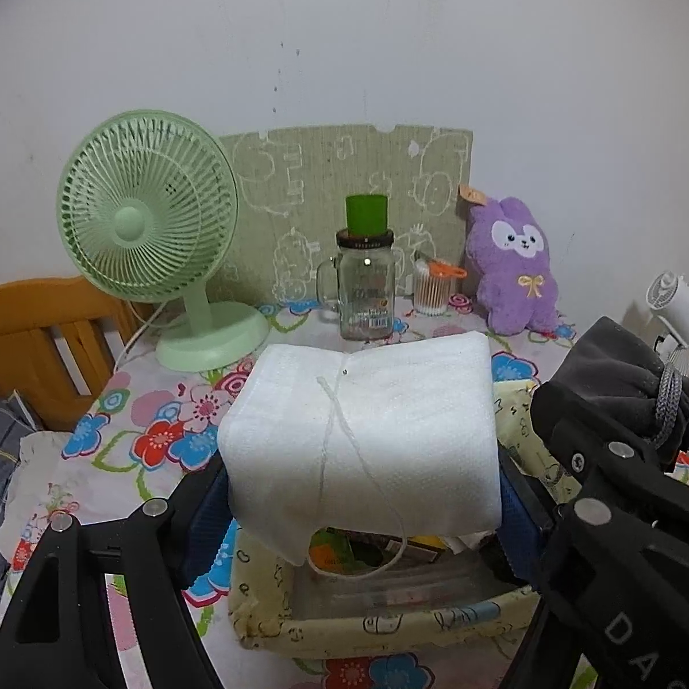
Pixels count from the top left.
Would turning the camera to the right make the green desk fan at pixel column 147, row 200 drift toward the edge of the frame?
A: no
B: yes
B

Once the image is turned upside down by a half-turn rotation, is the green desk fan at pixel column 147, row 200 on the right or left of the green lid at pixel column 367, row 210?
A: left
B: right
B

